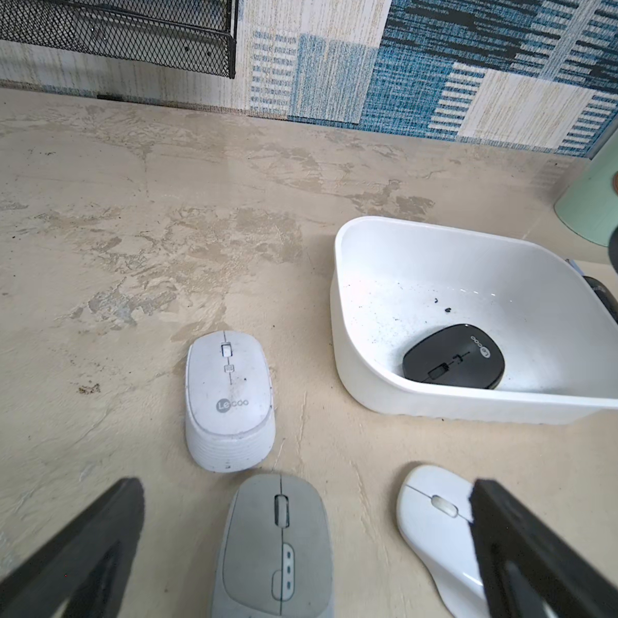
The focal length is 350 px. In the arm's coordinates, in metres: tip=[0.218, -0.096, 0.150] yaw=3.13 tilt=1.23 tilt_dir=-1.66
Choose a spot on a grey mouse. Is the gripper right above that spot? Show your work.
Grey mouse: at (276, 554)
Going straight down, the gripper lands at: (268, 560)
Gap right in the image ≈ 0.004 m
Gap up in the image ≈ 0.003 m
Image right, in the arm's axes = (cos(yaw), sin(yaw)) = (cos(3.13), sin(3.13)) = (-1.000, 0.012)
Image up, in the arm's axes = (-sin(yaw), cos(yaw)) = (-0.012, -1.000)
Move = gap right · image right + gap up · image up = 0.004 · (-1.000, 0.012) + 0.003 · (-0.012, -1.000) = (-0.004, -0.003) m
Target = tip + move = (0.218, -0.096) + (-0.004, -0.003) = (0.214, -0.099) m
Distance to move = √((-0.004)² + (-0.003)²) = 0.005 m
Lined up (within 0.02 m)? 0.005 < 0.02, so yes
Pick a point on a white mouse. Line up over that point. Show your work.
White mouse: at (228, 378)
Going straight down, the gripper lands at: (268, 560)
Gap right in the image ≈ -0.033 m
Gap up in the image ≈ 0.093 m
Image right, in the arm's axes = (cos(yaw), sin(yaw)) = (cos(3.13), sin(3.13)) = (-1.000, 0.012)
Image up, in the arm's axes = (-sin(yaw), cos(yaw)) = (-0.012, -1.000)
Move = gap right · image right + gap up · image up = -0.033 · (-1.000, 0.012) + 0.093 · (-0.012, -1.000) = (0.032, -0.093) m
Target = tip + move = (0.218, -0.096) + (0.032, -0.093) = (0.250, -0.189) m
Distance to move = √(0.032² + (-0.093)²) = 0.098 m
Lined up to begin with (within 0.02 m)? 0.098 ≥ 0.02, so no
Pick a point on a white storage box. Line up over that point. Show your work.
White storage box: at (410, 271)
Going straight down, the gripper lands at: (268, 560)
Gap right in the image ≈ 0.125 m
Gap up in the image ≈ 0.228 m
Image right, in the arm's axes = (cos(yaw), sin(yaw)) = (cos(3.13), sin(3.13)) = (-1.000, 0.012)
Image up, in the arm's axes = (-sin(yaw), cos(yaw)) = (-0.012, -1.000)
Move = gap right · image right + gap up · image up = 0.125 · (-1.000, 0.012) + 0.228 · (-0.012, -1.000) = (-0.128, -0.227) m
Target = tip + move = (0.218, -0.096) + (-0.128, -0.227) = (0.090, -0.323) m
Distance to move = √((-0.128)² + (-0.227)²) = 0.261 m
Lined up to begin with (within 0.02 m)? 0.261 ≥ 0.02, so no
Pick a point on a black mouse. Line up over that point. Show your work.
Black mouse: at (458, 357)
Going straight down, the gripper lands at: (268, 560)
Gap right in the image ≈ 0.140 m
Gap up in the image ≈ 0.128 m
Image right, in the arm's axes = (cos(yaw), sin(yaw)) = (cos(3.13), sin(3.13)) = (-1.000, 0.012)
Image up, in the arm's axes = (-sin(yaw), cos(yaw)) = (-0.012, -1.000)
Move = gap right · image right + gap up · image up = 0.140 · (-1.000, 0.012) + 0.128 · (-0.012, -1.000) = (-0.142, -0.126) m
Target = tip + move = (0.218, -0.096) + (-0.142, -0.126) = (0.076, -0.222) m
Distance to move = √((-0.142)² + (-0.126)²) = 0.190 m
Lined up to begin with (within 0.02 m)? 0.190 ≥ 0.02, so no
